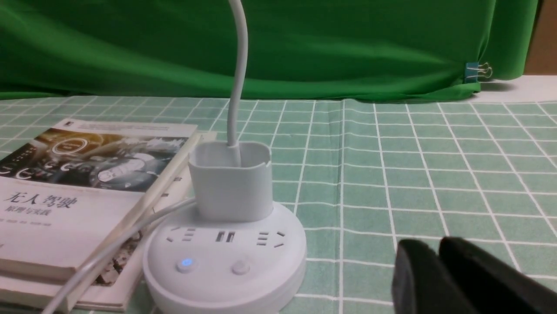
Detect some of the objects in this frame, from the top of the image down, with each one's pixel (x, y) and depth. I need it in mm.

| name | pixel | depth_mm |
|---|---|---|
| green cloth | [376, 50] | 630 |
| book | [66, 193] | 385 |
| white round power strip | [192, 264] | 305 |

